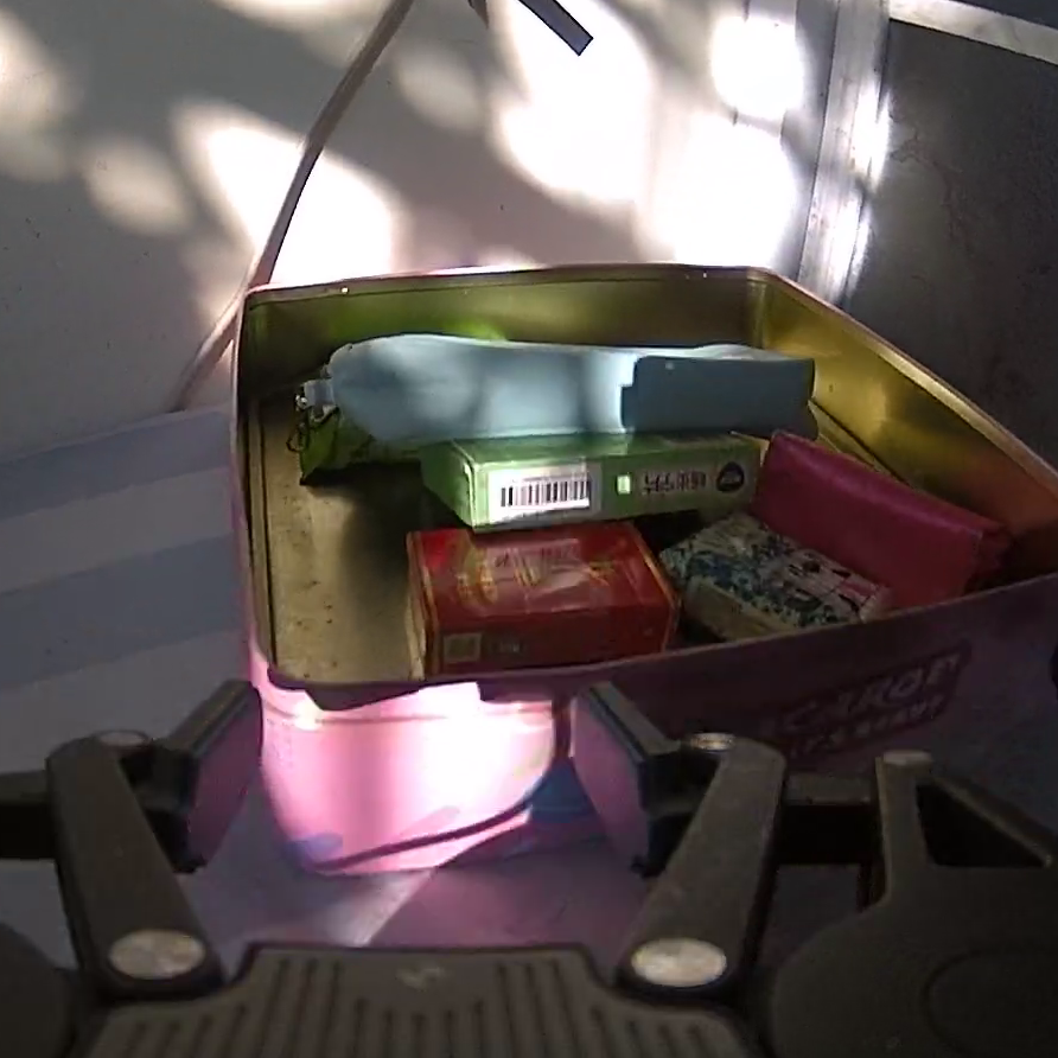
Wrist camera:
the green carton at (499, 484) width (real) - 3 cm.
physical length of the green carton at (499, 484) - 13 cm.
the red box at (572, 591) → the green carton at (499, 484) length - 5 cm.
